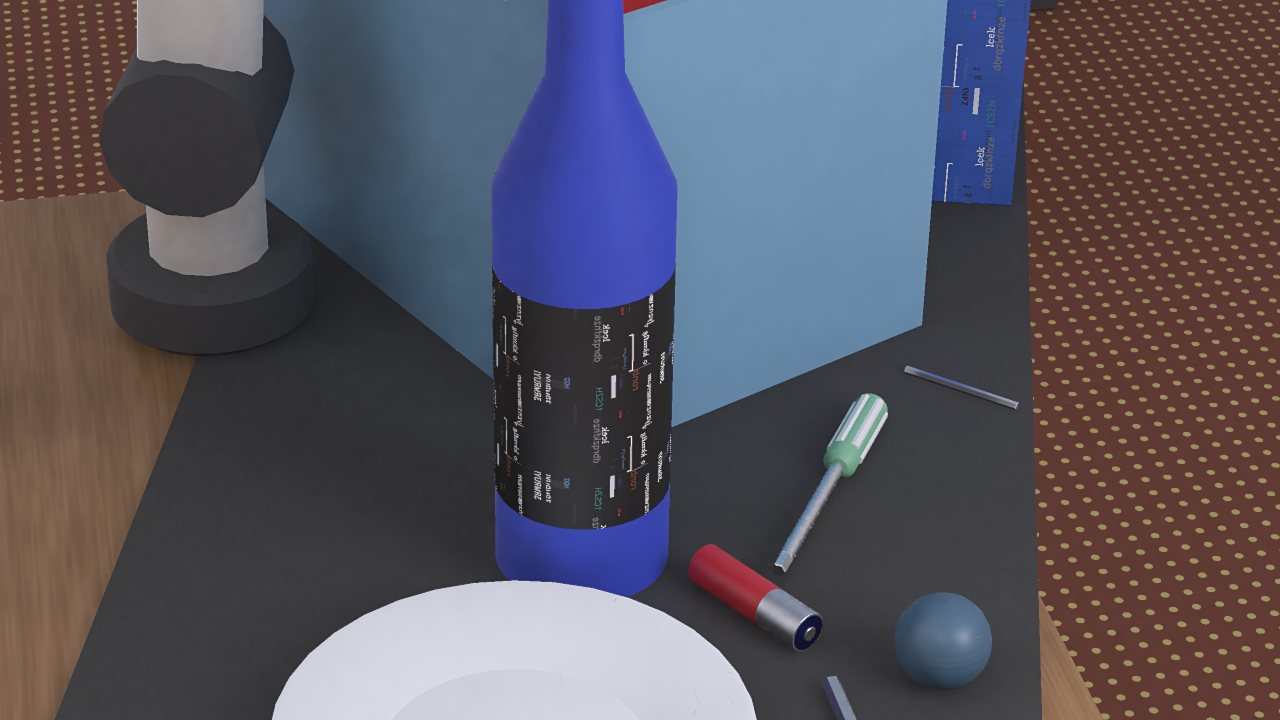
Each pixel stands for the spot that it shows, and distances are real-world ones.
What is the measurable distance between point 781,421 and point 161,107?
322 millimetres

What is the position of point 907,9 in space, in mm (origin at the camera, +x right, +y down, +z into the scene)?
(122, -160, 1398)

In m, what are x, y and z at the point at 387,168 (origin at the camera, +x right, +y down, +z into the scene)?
(-0.122, -0.093, 1.481)

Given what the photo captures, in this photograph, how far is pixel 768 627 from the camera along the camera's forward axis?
129.1 centimetres

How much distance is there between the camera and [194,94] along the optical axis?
1.40 m

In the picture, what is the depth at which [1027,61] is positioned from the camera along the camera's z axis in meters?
3.49

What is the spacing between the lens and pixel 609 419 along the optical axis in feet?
4.15

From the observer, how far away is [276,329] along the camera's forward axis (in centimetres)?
147.9

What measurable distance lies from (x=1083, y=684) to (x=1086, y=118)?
85.02 inches

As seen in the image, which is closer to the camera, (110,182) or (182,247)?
(182,247)

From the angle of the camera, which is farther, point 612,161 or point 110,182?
point 110,182

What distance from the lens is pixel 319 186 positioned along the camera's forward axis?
1.55 m

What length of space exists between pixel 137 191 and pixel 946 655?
1.484 feet

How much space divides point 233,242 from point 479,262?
4.85 inches

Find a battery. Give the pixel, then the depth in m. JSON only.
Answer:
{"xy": [755, 597], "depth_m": 1.295}

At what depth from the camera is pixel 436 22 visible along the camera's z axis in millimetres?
1396

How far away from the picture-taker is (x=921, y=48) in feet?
4.65

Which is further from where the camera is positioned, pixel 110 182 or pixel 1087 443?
pixel 110 182
